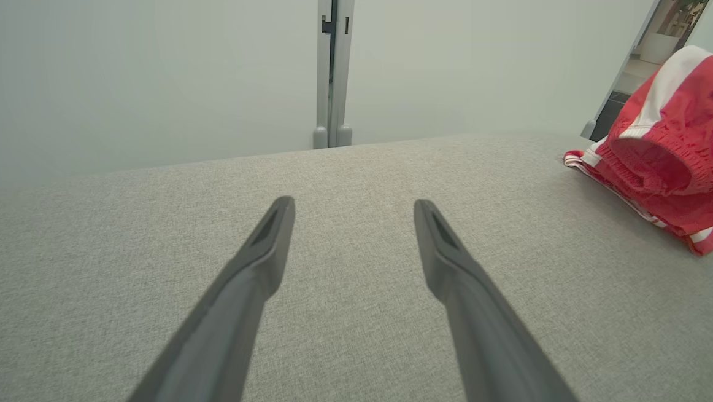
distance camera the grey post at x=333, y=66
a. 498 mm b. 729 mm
b
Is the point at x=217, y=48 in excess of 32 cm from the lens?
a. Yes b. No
a
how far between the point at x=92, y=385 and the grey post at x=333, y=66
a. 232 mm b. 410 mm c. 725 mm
c
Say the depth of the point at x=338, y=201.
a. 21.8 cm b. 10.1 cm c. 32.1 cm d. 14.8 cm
c
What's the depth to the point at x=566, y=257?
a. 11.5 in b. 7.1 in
a
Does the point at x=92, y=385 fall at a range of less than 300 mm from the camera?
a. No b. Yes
b
